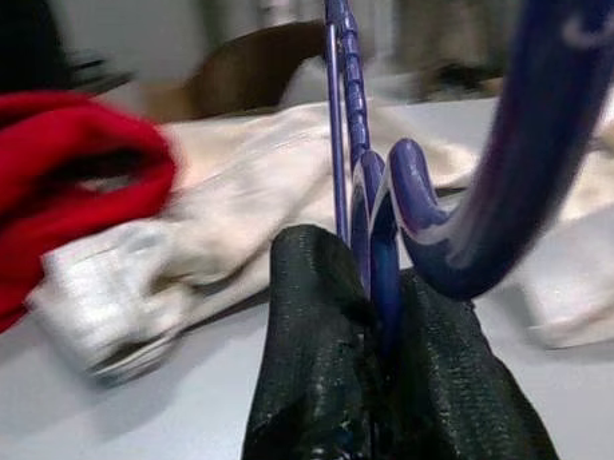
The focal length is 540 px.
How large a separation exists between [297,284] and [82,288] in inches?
9.56

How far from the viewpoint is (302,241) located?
0.265 feet

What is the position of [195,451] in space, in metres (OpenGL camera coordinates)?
(-0.049, -0.098, -0.239)

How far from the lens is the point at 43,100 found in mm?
395

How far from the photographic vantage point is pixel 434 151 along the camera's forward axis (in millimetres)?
479

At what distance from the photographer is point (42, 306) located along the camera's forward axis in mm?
287

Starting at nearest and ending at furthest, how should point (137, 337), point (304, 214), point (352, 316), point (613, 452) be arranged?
point (352, 316)
point (613, 452)
point (137, 337)
point (304, 214)

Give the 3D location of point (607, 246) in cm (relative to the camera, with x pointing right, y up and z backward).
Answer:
(16.0, -0.9, -27.8)

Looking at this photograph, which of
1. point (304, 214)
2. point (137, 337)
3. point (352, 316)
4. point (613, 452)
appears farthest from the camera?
point (304, 214)

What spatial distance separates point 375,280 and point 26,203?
35.2cm

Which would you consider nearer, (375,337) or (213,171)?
(375,337)

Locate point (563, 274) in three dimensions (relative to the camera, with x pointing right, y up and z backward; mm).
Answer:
(137, -24, -281)

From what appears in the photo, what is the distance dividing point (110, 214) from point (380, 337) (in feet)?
1.079

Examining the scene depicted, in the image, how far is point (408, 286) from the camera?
0.076 metres

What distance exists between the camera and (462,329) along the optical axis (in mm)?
68

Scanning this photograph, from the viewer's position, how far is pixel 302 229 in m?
0.084

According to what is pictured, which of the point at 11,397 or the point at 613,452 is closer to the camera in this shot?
the point at 613,452

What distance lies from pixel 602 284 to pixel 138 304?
9.48 inches

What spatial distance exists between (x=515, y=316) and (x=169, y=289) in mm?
197

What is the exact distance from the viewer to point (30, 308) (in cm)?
36.3

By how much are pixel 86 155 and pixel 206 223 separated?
0.383ft

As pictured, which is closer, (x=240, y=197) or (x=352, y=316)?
(x=352, y=316)

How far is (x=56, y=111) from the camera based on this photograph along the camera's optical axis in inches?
14.92
